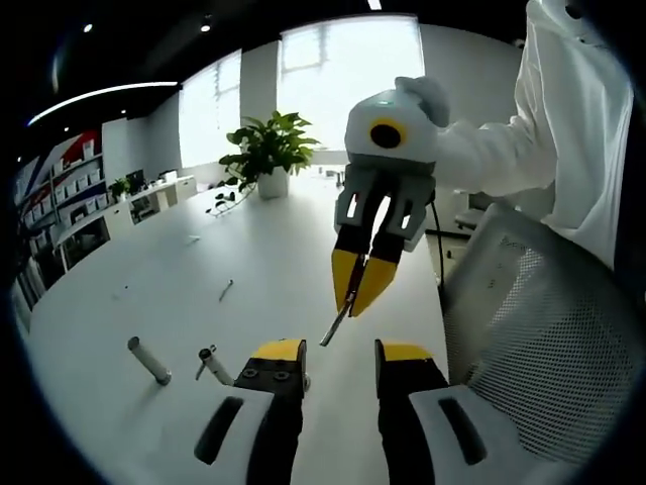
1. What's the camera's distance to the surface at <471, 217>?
approximately 145.3 centimeters
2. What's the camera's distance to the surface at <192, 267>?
approximately 37.1 centimeters
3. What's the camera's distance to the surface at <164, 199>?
approximately 255.3 centimeters
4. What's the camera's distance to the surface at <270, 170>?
approximately 72.4 centimeters
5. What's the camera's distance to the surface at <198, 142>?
approximately 288.1 centimeters
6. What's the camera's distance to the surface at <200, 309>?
approximately 26.7 centimeters
